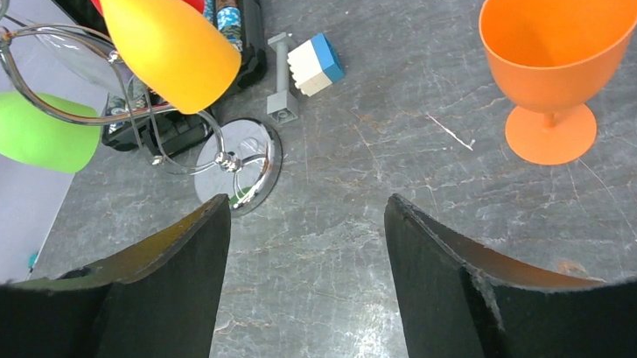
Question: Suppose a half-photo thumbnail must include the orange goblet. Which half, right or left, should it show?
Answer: Right.

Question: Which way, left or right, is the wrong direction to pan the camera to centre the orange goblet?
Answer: Left.

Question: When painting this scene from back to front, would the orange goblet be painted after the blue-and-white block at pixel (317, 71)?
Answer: Yes.

